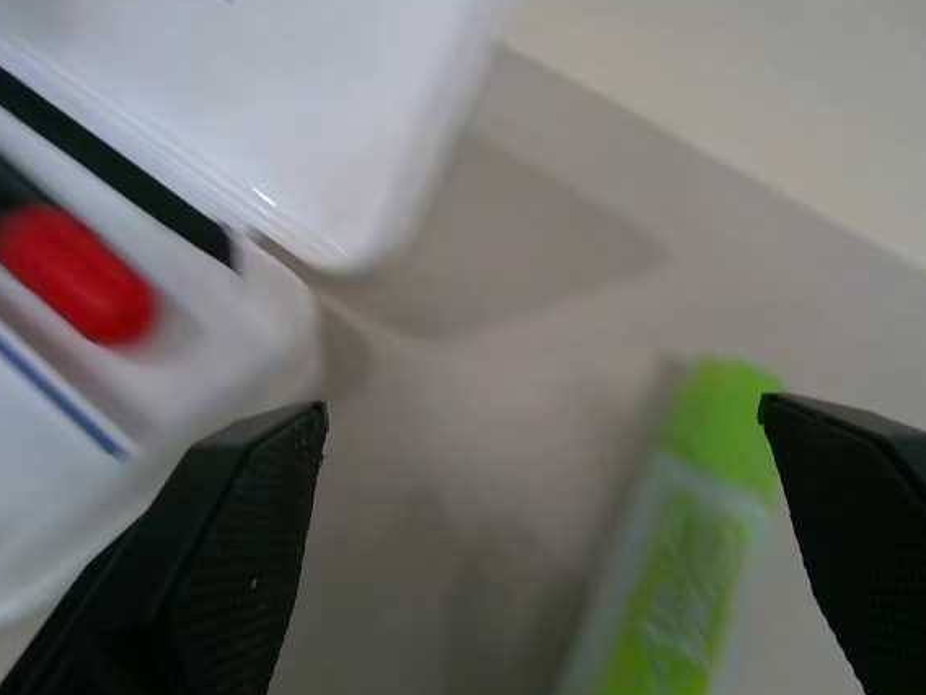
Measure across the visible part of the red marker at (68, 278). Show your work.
Actual size ~ 1.9 cm
Edge pixels: (48, 303), (100, 241)
Size in the image = sqrt((100 - 48)**2 + (303 - 241)**2) = 81 px
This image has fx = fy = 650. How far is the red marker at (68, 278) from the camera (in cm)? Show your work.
Distance from the camera = focal length * actual size / size in the image = 650 * 1.9 / 81 = 15.2 cm
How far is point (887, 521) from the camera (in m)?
0.071
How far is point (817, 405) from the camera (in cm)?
9.2
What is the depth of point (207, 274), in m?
0.158
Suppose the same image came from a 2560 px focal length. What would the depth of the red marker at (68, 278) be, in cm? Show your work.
Distance from the camera = focal length * actual size / size in the image = 2560 * 1.9 / 81 = 60.0 cm
